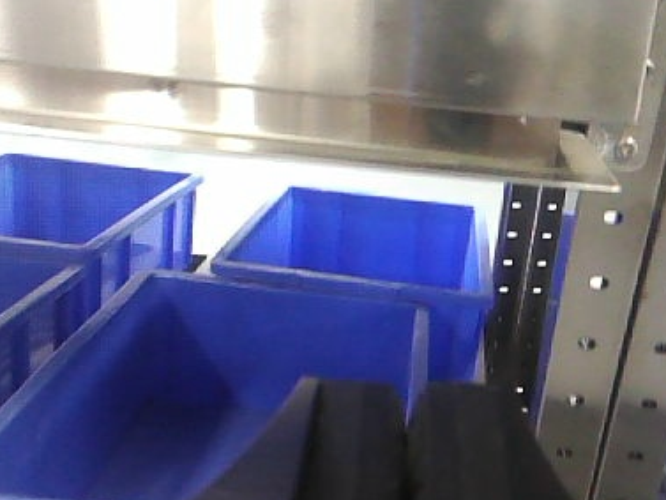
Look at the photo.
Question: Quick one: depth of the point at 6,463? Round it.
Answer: 70 centimeters

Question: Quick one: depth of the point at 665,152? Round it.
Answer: 53 centimeters

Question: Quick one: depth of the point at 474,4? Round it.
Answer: 38 centimeters

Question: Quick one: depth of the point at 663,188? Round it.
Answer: 56 centimeters

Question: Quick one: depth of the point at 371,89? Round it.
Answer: 40 centimeters

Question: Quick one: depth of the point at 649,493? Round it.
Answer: 67 centimeters

